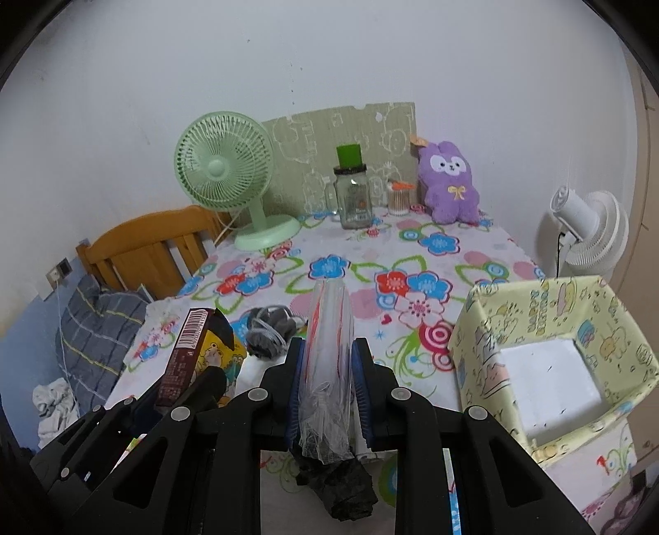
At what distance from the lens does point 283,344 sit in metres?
0.263

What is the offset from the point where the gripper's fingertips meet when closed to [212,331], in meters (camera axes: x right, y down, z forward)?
(-0.072, -0.006, 0.015)

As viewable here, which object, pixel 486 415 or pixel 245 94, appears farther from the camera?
pixel 245 94

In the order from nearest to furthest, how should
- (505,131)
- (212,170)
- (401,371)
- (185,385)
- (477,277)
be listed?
1. (185,385)
2. (401,371)
3. (477,277)
4. (212,170)
5. (505,131)

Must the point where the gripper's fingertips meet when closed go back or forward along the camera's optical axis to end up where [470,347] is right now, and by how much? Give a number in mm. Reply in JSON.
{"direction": "forward", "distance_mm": 55}

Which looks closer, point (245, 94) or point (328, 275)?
point (328, 275)

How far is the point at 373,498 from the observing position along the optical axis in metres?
0.138

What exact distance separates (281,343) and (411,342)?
0.151 meters

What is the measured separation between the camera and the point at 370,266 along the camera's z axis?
432 mm

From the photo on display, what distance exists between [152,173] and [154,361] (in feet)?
2.135

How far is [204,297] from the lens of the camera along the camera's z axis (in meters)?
0.441

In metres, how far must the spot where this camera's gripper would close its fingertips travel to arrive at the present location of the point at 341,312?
0.022

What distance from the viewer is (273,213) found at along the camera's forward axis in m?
0.710

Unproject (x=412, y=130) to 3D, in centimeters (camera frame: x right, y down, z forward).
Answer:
(21.5, -38.6, 53.7)

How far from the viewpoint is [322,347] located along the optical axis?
113 mm

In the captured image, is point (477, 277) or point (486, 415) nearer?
point (486, 415)

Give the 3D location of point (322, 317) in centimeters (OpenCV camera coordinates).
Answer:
(-0.3, 1.8, 13.1)

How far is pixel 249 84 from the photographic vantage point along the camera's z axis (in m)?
0.487

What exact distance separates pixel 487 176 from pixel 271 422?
766 millimetres

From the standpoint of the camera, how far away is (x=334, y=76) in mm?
471

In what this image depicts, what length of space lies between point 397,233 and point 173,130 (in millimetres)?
703

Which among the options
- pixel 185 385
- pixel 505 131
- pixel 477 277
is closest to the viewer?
pixel 185 385

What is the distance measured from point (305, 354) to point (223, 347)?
0.230 feet

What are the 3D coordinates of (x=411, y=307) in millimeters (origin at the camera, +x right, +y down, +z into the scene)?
(113, 34, 331)

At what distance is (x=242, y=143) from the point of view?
397mm

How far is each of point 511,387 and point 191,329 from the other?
200 millimetres

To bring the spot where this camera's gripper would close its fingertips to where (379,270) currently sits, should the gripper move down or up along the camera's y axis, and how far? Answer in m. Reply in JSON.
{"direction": "up", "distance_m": 0.056}
